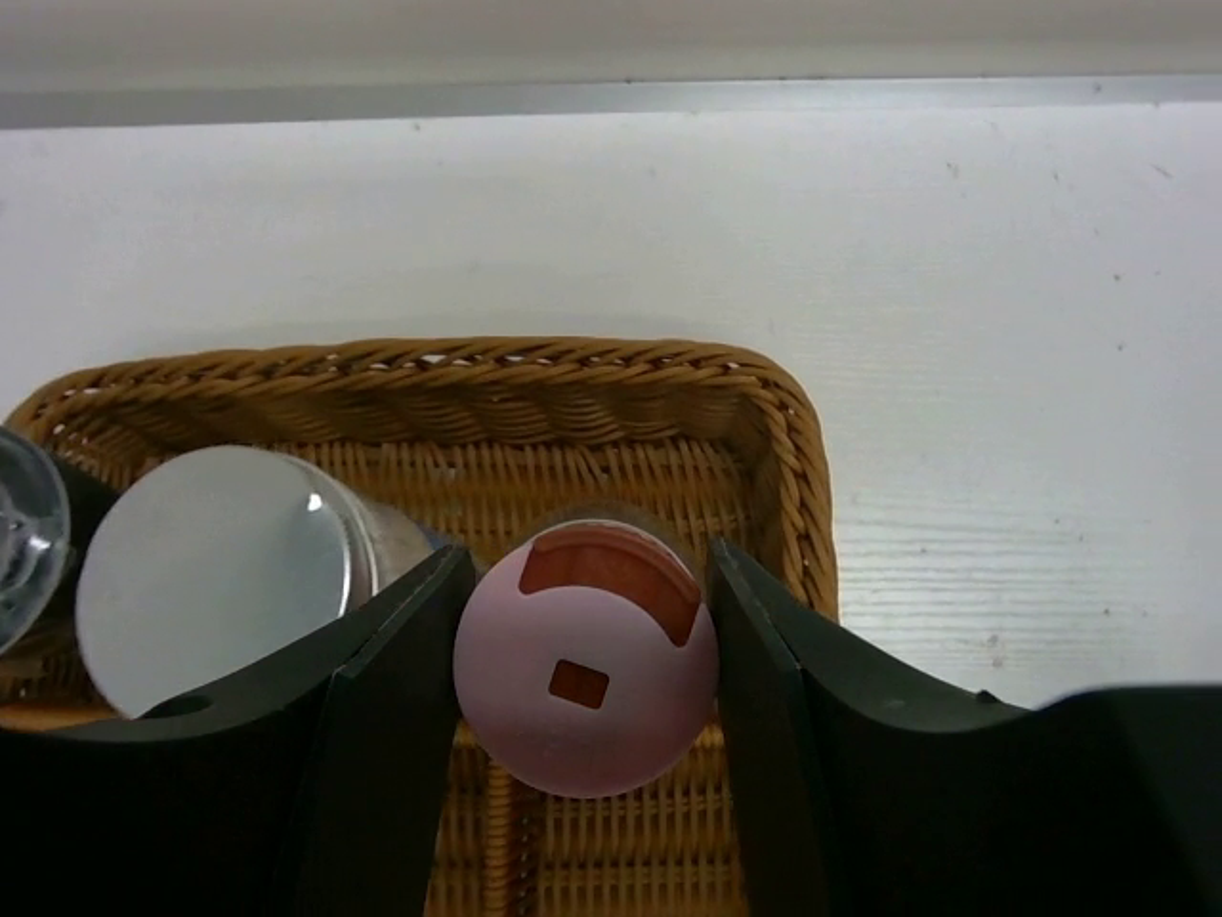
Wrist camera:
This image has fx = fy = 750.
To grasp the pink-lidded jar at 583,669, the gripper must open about 4 cm.
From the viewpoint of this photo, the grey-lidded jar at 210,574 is 15 cm away.
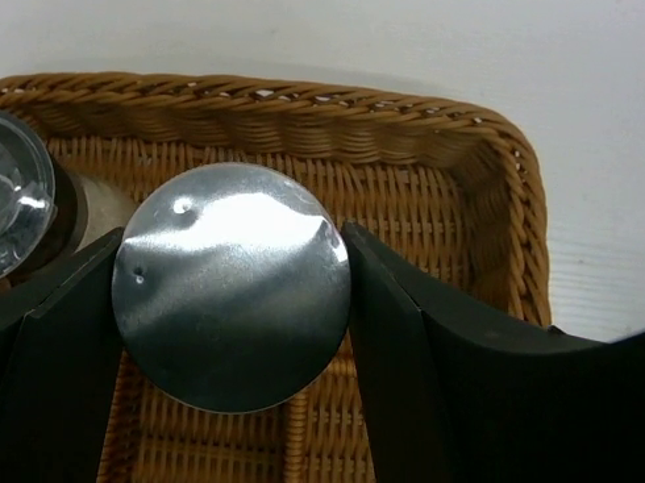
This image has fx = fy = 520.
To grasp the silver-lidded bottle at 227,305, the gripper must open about 5 cm.
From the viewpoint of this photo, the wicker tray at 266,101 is 26 cm away.
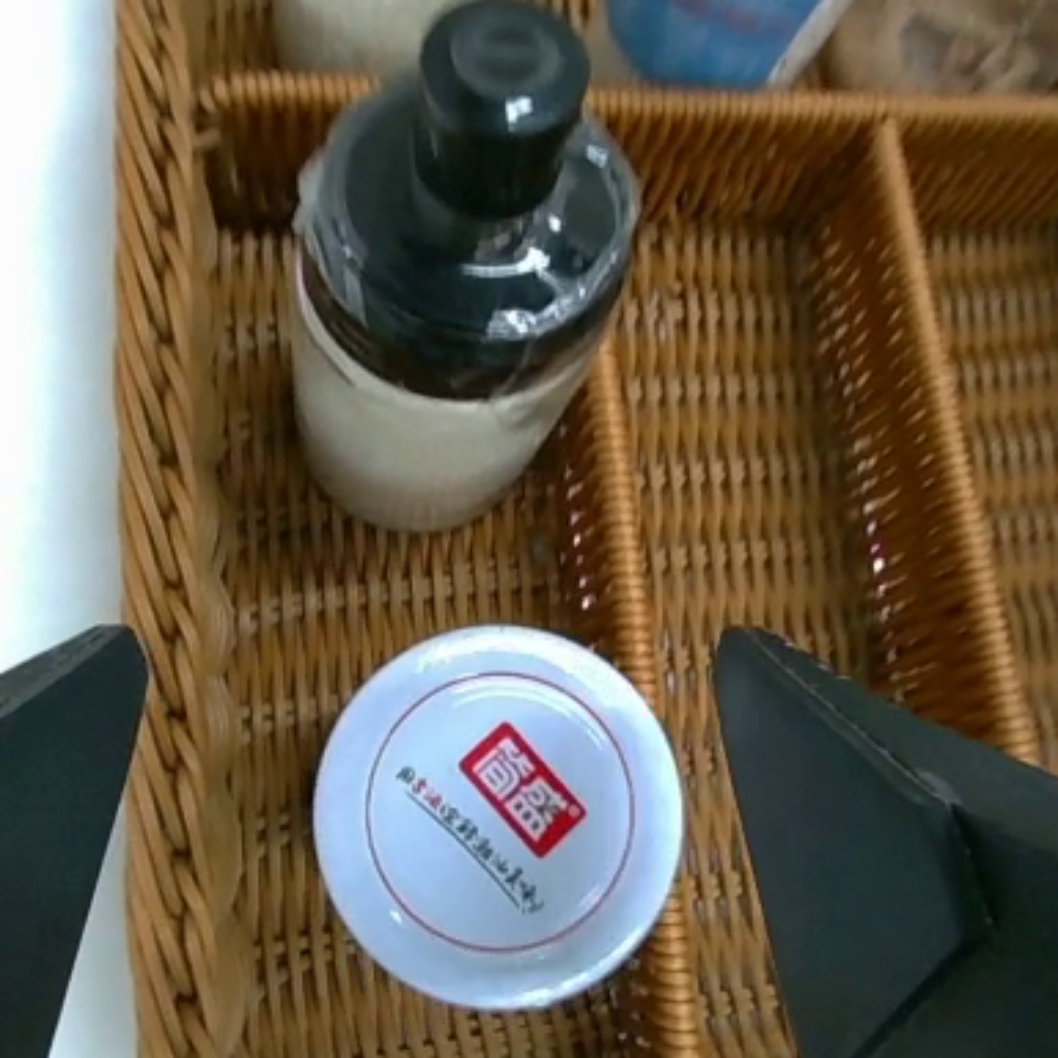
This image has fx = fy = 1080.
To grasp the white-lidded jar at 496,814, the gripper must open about 6 cm.
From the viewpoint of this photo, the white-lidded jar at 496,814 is 17 cm away.
